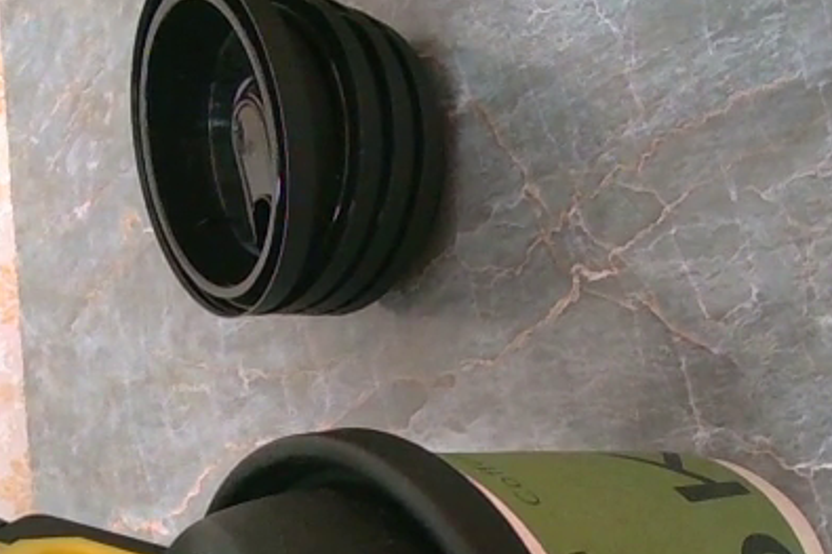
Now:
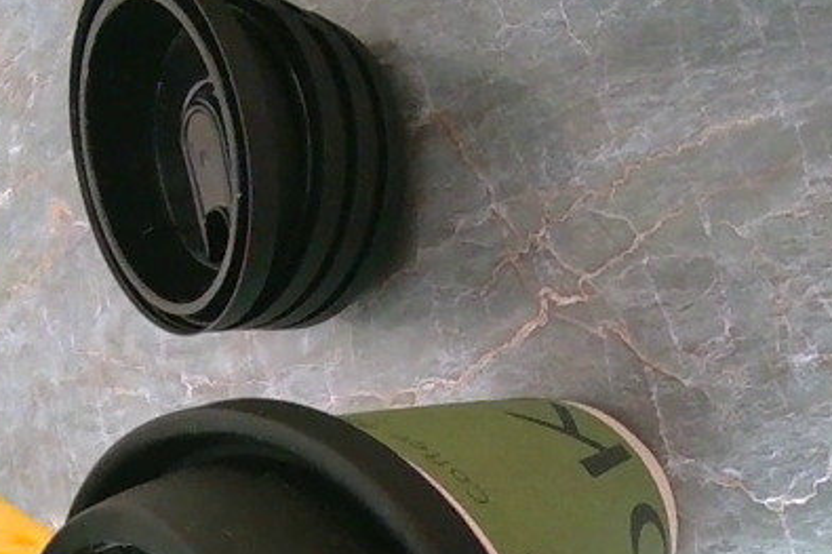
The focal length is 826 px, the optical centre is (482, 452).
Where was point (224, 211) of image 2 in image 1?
[269, 198]
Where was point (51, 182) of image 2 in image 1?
[124, 192]
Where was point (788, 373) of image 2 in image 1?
[816, 336]
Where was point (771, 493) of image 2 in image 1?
[801, 459]
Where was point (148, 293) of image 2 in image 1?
[199, 279]
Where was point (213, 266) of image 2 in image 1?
[257, 251]
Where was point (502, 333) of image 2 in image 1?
[536, 312]
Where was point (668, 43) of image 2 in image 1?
[693, 14]
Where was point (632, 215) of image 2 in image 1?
[660, 187]
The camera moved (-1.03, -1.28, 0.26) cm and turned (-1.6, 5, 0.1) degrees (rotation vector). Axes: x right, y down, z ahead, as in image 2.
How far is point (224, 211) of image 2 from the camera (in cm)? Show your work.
Same point in image 1: (269, 198)
Lens distortion: small
With the camera's turn undone = (269, 198) rotated by (1.6, -5, -0.1) degrees = (187, 166)
Parallax in y = 166 − 211 = -45 px
Pixels from centre = 166 − 452 = -286 px
Depth = (focal length × move down − pixels from centre × move ahead) / parallax = (826 × (-1.28) − (-286) × 0.26) / (-45) = (-1057.28 − (-74.36)) / (-45) = -982.92 / (-45) = 21.8 cm
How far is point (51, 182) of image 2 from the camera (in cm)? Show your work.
Same point in image 1: (124, 192)
Lens distortion: small
With the camera's turn undone = (124, 192) rotated by (1.6, -5, -0.1) degrees = (30, 155)
Parallax in y = 155 − 182 = -27 px
Pixels from centre = 155 − 452 = -297 px
Depth = (focal length × move down − pixels from centre × move ahead) / parallax = (826 × (-1.28) − (-297) × 0.26) / (-27) = (-1057.28 − (-77.22)) / (-27) = -980.06 / (-27) = 36.3 cm
